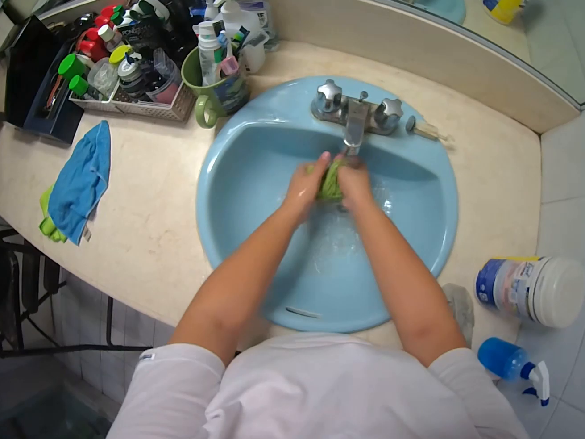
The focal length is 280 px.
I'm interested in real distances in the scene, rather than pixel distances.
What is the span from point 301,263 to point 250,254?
214 millimetres

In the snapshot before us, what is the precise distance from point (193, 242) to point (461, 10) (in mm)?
873

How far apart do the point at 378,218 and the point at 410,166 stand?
0.150 metres

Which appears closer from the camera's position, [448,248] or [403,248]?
[403,248]

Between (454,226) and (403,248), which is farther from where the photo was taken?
(454,226)

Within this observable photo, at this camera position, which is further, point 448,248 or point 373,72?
point 373,72

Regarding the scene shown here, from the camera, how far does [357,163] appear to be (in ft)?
1.419

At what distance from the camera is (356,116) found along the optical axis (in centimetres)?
38.7

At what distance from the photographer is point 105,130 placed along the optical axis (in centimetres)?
48.2

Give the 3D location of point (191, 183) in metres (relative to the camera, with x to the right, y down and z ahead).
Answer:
(-0.185, -0.064, 0.475)

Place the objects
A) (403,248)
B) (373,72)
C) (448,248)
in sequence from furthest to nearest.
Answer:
(373,72) → (448,248) → (403,248)

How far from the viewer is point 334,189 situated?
463 mm

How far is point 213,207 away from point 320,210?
21.9 centimetres

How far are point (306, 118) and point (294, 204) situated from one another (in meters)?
0.152

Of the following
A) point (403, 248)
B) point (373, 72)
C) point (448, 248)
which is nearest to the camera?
point (403, 248)

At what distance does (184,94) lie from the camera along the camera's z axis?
441mm

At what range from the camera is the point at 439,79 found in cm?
45.3

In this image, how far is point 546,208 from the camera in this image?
1.439ft

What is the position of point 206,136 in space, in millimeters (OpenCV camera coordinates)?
(-162, -151, 477)

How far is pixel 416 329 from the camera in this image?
0.990 ft

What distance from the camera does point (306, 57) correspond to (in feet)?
1.575

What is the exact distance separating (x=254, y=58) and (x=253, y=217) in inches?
12.06

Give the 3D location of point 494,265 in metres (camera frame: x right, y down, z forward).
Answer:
(0.355, 0.088, 0.387)
